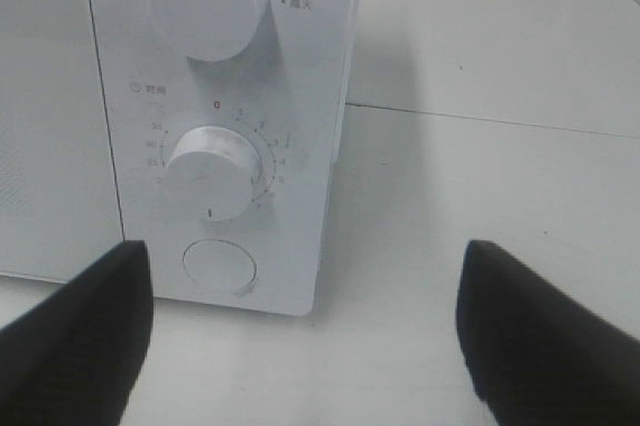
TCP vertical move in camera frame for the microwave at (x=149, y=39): up
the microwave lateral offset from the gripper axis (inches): 2 to the left
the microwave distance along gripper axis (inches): 4
